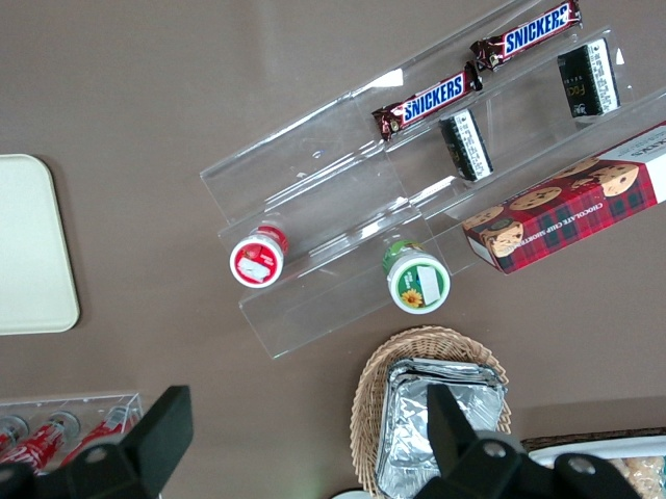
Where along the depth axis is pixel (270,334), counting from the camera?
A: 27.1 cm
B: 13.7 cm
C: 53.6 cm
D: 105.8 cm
C

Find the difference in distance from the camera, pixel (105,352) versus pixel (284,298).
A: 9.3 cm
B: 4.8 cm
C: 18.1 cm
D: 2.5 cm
A

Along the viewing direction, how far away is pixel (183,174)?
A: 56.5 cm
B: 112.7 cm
A

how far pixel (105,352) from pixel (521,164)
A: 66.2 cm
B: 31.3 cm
A

